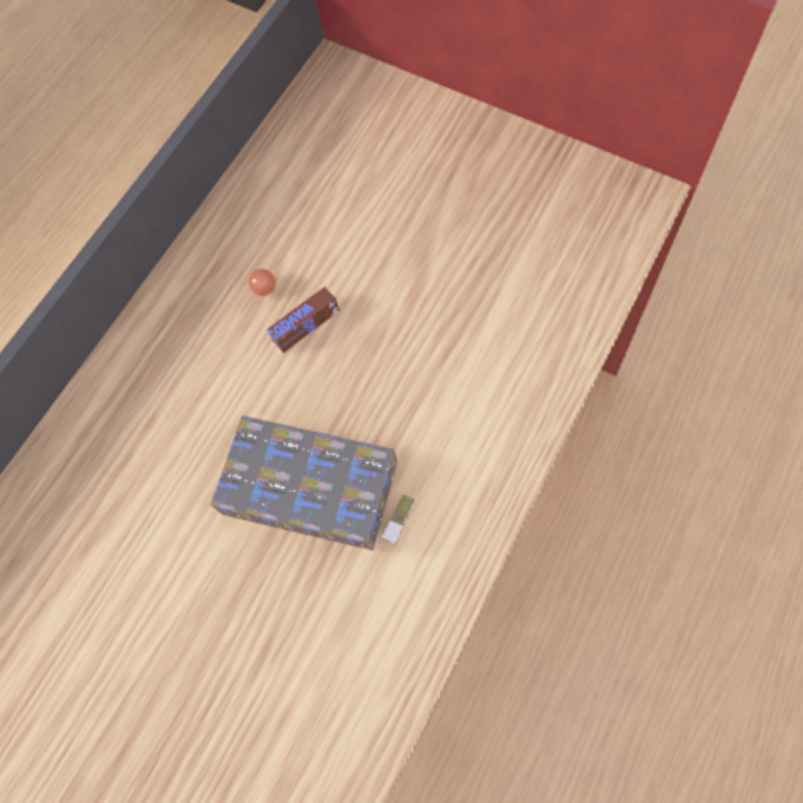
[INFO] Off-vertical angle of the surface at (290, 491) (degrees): 90
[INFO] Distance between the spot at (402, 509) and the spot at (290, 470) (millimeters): 164
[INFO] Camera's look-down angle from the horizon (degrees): 68
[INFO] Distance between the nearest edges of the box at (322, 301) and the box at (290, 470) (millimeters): 127
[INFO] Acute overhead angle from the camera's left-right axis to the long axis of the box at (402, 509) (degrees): 64
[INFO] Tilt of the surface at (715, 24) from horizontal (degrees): 90
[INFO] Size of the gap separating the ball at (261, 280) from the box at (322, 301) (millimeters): 60
